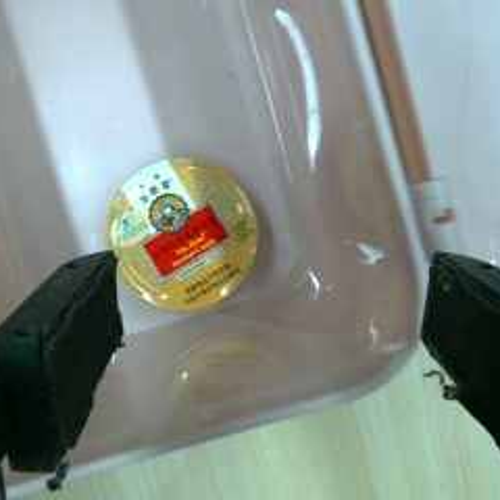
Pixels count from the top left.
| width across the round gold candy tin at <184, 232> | 0.067 metres |
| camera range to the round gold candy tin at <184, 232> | 0.206 metres |
